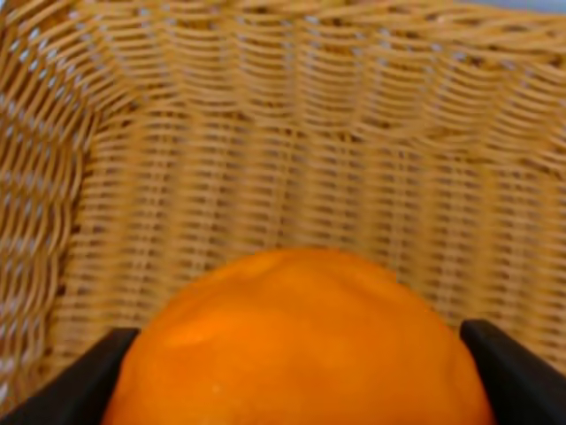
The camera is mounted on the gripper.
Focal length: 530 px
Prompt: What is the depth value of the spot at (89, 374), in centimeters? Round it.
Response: 11 centimeters

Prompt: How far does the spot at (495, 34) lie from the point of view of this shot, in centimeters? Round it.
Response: 19 centimeters

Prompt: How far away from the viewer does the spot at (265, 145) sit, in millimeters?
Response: 238 millimeters

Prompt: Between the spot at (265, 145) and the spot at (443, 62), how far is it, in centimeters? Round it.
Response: 8 centimeters

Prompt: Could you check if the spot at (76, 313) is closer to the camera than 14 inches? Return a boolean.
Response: true

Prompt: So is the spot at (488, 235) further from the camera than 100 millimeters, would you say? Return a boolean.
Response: true

